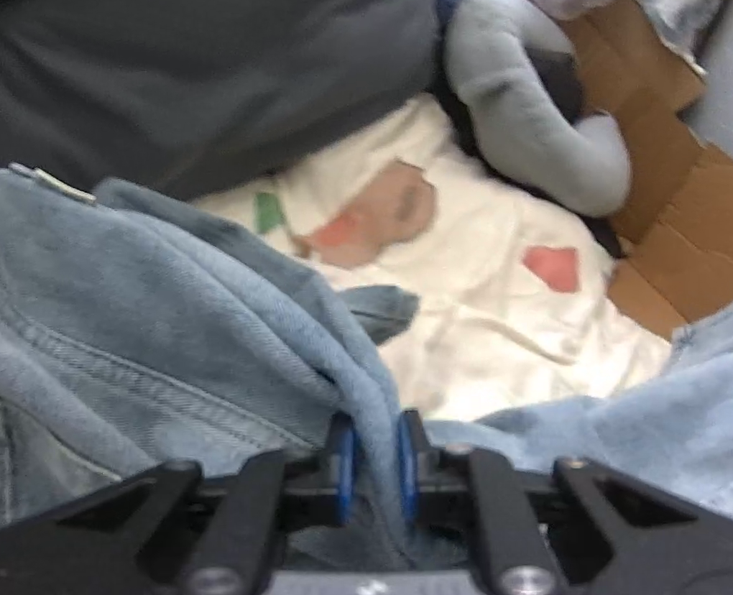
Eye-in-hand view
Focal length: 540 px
depth margin pixel <564, 71> over pixel <600, 390>:
14.3 centimeters
further back: the patterned bedsheet seen at <492, 290> or pixel <639, 105>:
pixel <639, 105>
depth of pixel <19, 62>:
26.0 centimeters
closest between pixel <376, 0> and pixel <93, 286>:
pixel <93, 286>
pixel <35, 248> depth estimate:
13.0 centimeters
Euclidean the patterned bedsheet seen at <492, 290>–pixel <19, 62>:
40.7 centimeters
